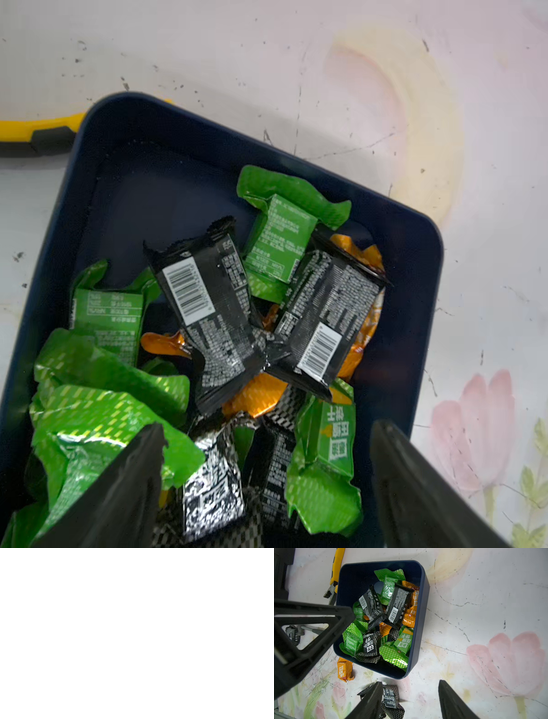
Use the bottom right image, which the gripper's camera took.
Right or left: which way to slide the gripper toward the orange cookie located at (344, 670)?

left

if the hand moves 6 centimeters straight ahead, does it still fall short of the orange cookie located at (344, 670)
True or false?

true

